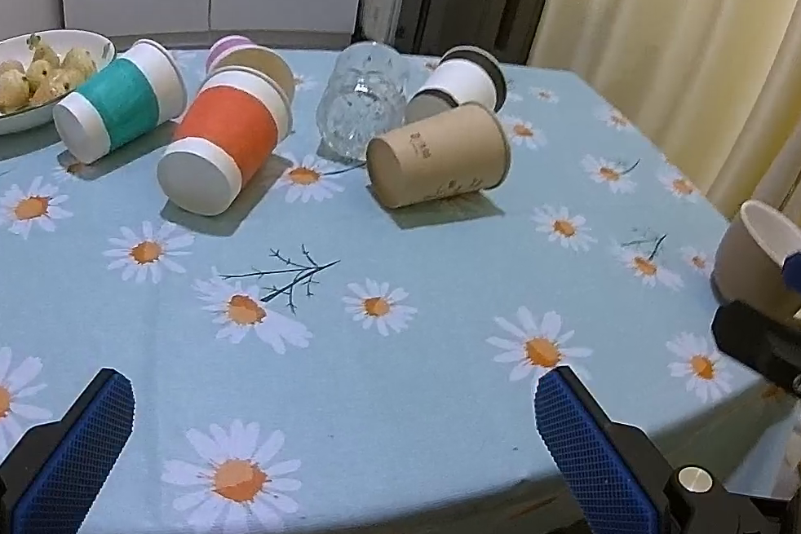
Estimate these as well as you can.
- Robot gripper fingers open to 110 millimetres: is the brown cup @ (450, 154) too wide to fit between them? Yes or no?
- no
- Looking at the gripper camera image, is the orange-banded cup @ (237, 116) narrower than 100 millimetres? Yes or no?
- yes
- Where is the brown cup @ (450, 154) relative to the orange-banded cup @ (237, 116) in the image, left or right?
- right
- Tell me whether the brown cup @ (450, 154) is left or right of the teal-banded cup @ (129, 99) in the image.
- right
